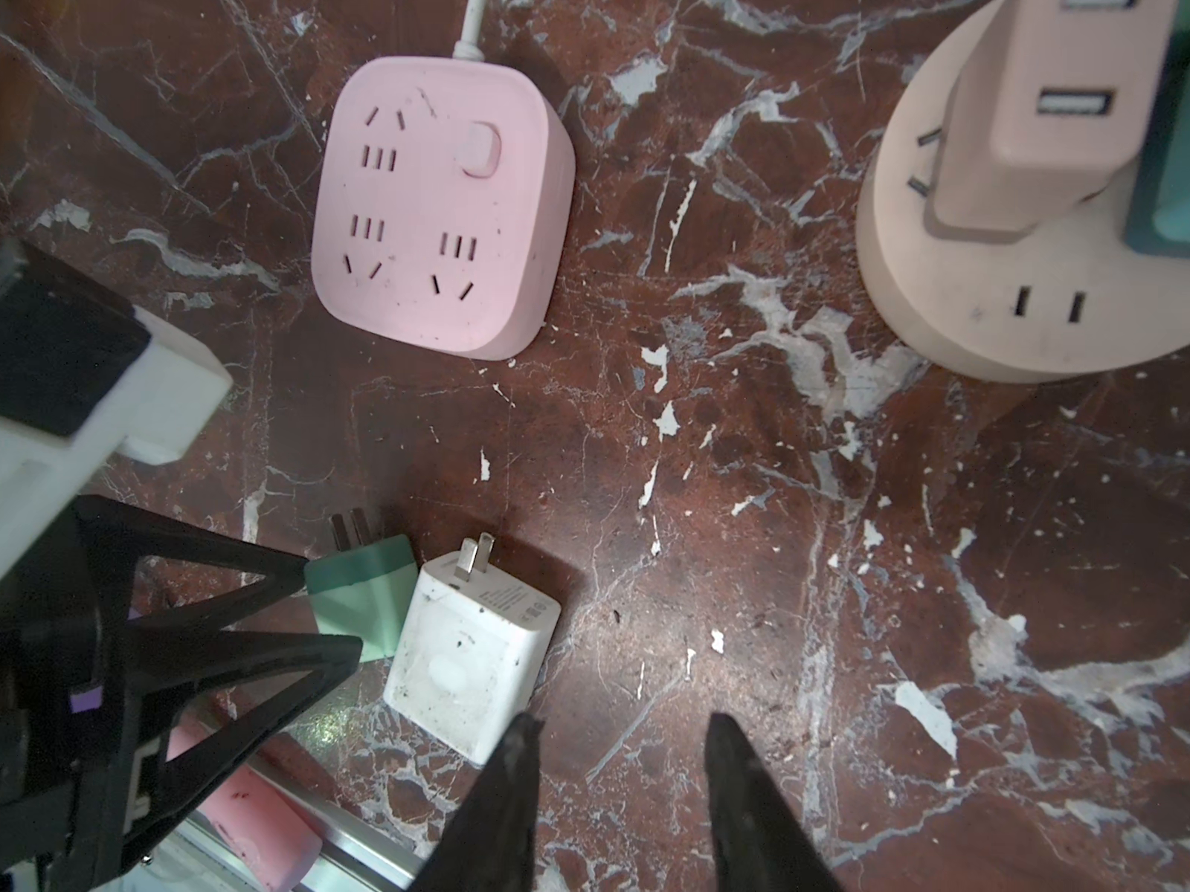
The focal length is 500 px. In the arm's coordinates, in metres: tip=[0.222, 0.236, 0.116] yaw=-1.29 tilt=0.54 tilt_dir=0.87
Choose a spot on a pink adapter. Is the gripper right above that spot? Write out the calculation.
Pink adapter: pixel (448, 165)
Spot straight below the gripper: (698, 579)
Offset right in the image ≈ -0.087 m
Offset up in the image ≈ 0.147 m
Image right, in the arm's axes = (cos(yaw), sin(yaw)) = (cos(-1.29), sin(-1.29)) = (0.277, -0.961)
Image up, in the arm's axes = (-sin(yaw), cos(yaw)) = (0.961, 0.277)
Move = offset right × image right + offset up × image up = -0.087 × (0.277, -0.961) + 0.147 × (0.961, 0.277) = (0.117, 0.124) m
Target = tip + move = (0.222, 0.236) + (0.117, 0.124) = (0.339, 0.360) m
Distance to move = √(0.117² + 0.124²) = 0.170 m
Lined up (within 0.02 m)? 0.170 ≥ 0.02, so no
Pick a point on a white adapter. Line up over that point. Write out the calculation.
White adapter: pixel (478, 629)
Spot straight below the gripper: (698, 579)
Offset right in the image ≈ -0.077 m
Offset up in the image ≈ -0.015 m
Image right, in the arm's axes = (cos(yaw), sin(yaw)) = (cos(-1.29), sin(-1.29)) = (0.277, -0.961)
Image up, in the arm's axes = (-sin(yaw), cos(yaw)) = (0.961, 0.277)
Move = offset right × image right + offset up × image up = -0.077 × (0.277, -0.961) + (-0.015) × (0.961, 0.277) = (-0.036, 0.070) m
Target = tip + move = (0.222, 0.236) + (-0.036, 0.070) = (0.186, 0.306) m
Distance to move = √((-0.036)² + 0.070²) = 0.079 m
Lined up to begin with (within 0.02 m)? 0.079 ≥ 0.02, so no
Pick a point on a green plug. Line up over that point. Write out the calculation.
Green plug: pixel (359, 580)
Spot straight below the gripper: (698, 579)
Offset right in the image ≈ -0.138 m
Offset up in the image ≈ -0.004 m
Image right, in the arm's axes = (cos(yaw), sin(yaw)) = (cos(-1.29), sin(-1.29)) = (0.277, -0.961)
Image up, in the arm's axes = (-sin(yaw), cos(yaw)) = (0.961, 0.277)
Move = offset right × image right + offset up × image up = -0.138 × (0.277, -0.961) + (-0.004) × (0.961, 0.277) = (-0.042, 0.132) m
Target = tip + move = (0.222, 0.236) + (-0.042, 0.132) = (0.180, 0.368) m
Distance to move = √((-0.042)² + 0.132²) = 0.139 m
Lined up to begin with (within 0.02 m)? 0.139 ≥ 0.02, so no
